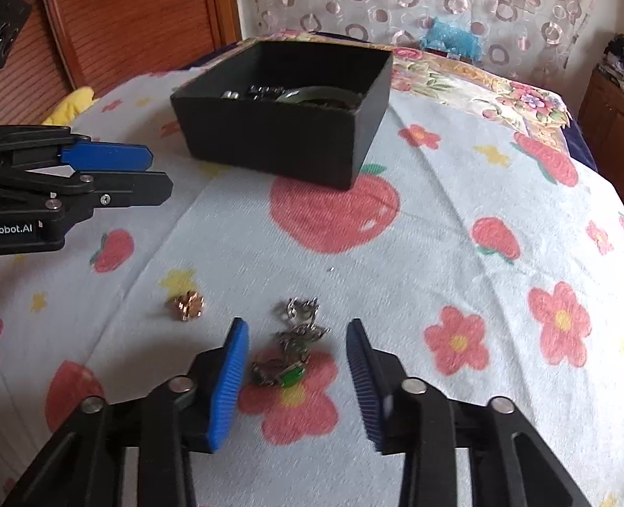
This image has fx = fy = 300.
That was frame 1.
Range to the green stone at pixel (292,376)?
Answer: around 11.9 cm
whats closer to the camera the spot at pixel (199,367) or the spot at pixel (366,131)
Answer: the spot at pixel (199,367)
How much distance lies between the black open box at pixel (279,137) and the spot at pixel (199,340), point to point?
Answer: around 11.9 cm
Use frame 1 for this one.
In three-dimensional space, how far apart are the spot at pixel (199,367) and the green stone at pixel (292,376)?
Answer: around 4.6 cm
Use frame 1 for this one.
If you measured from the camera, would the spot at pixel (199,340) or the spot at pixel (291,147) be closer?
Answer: the spot at pixel (199,340)
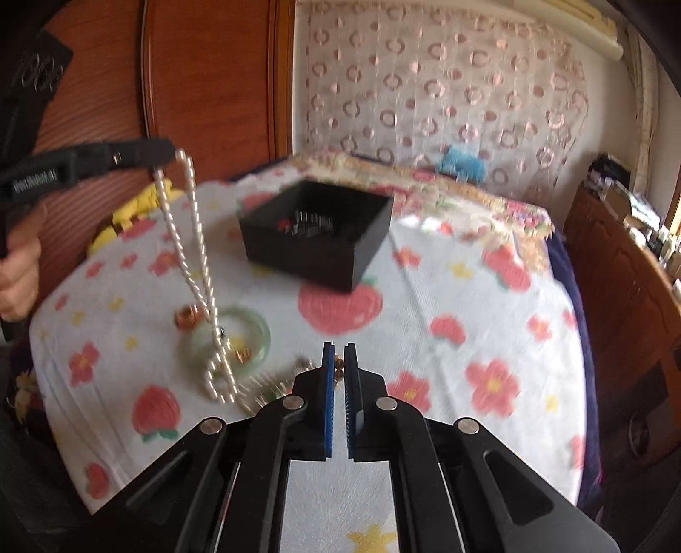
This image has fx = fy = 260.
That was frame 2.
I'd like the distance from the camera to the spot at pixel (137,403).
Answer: around 15.1 cm
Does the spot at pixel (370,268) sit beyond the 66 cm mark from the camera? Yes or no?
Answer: no
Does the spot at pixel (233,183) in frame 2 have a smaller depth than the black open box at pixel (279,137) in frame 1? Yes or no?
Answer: no
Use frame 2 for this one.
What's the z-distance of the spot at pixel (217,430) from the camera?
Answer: around 6.3 cm
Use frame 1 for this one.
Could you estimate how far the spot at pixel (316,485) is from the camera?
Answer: around 9.5 cm
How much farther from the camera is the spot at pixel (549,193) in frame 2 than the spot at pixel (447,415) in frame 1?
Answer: 135.3 cm
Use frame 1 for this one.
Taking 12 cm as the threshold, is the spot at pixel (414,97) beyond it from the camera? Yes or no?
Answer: yes
